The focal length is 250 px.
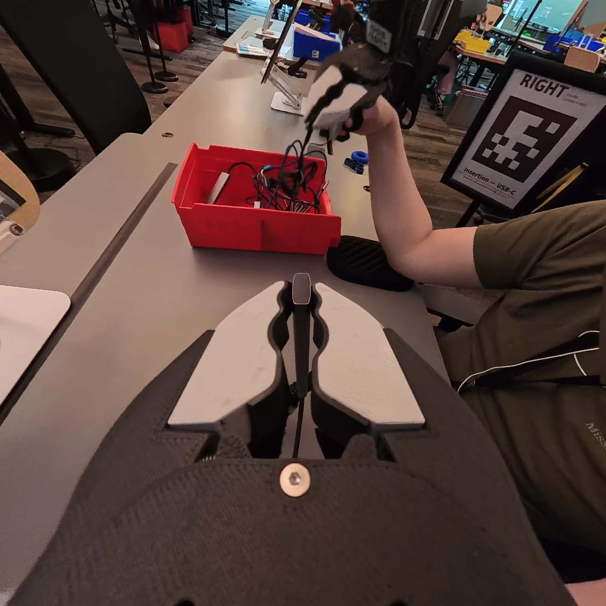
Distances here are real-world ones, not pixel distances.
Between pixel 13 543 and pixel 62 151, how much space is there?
242.4 cm

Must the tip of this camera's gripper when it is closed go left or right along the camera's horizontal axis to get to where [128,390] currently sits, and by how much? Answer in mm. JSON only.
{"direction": "left", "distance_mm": 221}

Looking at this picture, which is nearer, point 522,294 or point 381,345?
point 381,345

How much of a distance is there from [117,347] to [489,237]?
0.577m

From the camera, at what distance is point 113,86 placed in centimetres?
84.0

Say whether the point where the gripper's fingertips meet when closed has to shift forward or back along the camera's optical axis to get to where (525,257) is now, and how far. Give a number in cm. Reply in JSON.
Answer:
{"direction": "forward", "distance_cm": 22.6}

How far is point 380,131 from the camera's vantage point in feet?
1.400

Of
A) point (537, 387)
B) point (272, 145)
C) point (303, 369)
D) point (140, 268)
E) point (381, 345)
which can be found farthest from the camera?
point (272, 145)

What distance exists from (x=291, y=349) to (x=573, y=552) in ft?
1.640

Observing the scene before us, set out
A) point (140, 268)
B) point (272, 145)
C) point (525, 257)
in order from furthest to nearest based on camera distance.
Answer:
1. point (272, 145)
2. point (140, 268)
3. point (525, 257)

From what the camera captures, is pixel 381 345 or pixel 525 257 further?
pixel 525 257

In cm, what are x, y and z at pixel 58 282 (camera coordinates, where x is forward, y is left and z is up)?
(39.7, 38.2, 3.3)

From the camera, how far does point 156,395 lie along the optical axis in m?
0.071

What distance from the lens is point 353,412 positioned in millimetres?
66

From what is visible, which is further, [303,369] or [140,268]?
[140,268]

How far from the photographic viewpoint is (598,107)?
0.530 meters

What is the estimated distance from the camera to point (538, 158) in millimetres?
636

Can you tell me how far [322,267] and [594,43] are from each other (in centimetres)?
576.8

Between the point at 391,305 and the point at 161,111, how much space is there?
2952 millimetres

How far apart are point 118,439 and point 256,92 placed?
1.467 metres

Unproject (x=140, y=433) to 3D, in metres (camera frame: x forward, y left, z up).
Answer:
(0.062, 0.039, -0.032)

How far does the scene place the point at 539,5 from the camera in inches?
153.48

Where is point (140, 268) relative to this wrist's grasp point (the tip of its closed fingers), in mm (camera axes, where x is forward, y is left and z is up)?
(294, 279, 50)

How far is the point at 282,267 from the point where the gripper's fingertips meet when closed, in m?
0.361

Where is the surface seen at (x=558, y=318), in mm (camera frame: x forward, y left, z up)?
(346, -347, -21)

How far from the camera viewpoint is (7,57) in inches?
99.16

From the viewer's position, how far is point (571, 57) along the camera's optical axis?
2.240m
